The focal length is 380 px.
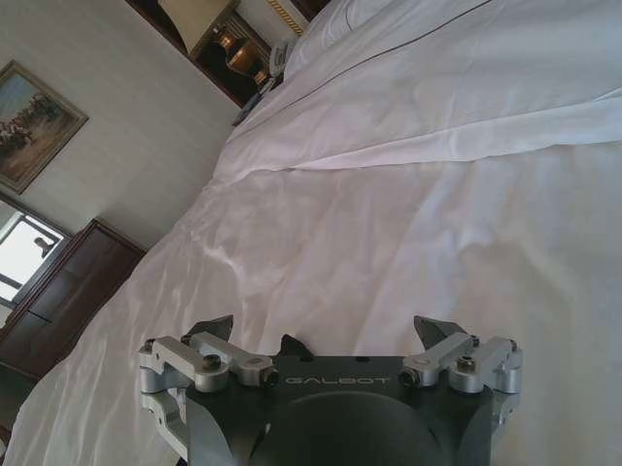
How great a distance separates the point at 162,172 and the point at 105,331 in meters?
2.417

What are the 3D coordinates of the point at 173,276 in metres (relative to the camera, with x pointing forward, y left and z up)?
(0.985, 0.346, -0.105)

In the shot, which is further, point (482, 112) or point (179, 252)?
point (179, 252)

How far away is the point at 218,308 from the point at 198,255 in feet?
1.130

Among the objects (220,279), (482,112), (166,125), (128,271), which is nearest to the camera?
(482,112)

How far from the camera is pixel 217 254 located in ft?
2.665

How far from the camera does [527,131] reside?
30.6 cm

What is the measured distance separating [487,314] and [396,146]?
0.824ft

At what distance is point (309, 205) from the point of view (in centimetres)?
59.8

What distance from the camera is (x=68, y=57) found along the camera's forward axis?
294.2cm

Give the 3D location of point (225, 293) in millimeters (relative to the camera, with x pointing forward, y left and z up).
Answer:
(646, 138, -98)

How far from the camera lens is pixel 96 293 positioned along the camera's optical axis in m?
2.744

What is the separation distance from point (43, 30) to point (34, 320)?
7.097ft

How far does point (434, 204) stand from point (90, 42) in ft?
11.638

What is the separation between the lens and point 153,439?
497mm

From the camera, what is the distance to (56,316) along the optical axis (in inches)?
104.16

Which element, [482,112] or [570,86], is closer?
[570,86]

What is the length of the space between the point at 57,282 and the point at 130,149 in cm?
121.4

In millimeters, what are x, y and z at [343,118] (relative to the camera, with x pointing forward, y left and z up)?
(604, -58, 186)

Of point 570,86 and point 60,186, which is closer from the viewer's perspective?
point 570,86

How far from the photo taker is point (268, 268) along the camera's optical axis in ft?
1.887

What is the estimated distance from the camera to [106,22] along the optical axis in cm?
303.3

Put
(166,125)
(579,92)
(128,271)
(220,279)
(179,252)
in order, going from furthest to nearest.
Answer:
1. (166,125)
2. (128,271)
3. (179,252)
4. (220,279)
5. (579,92)
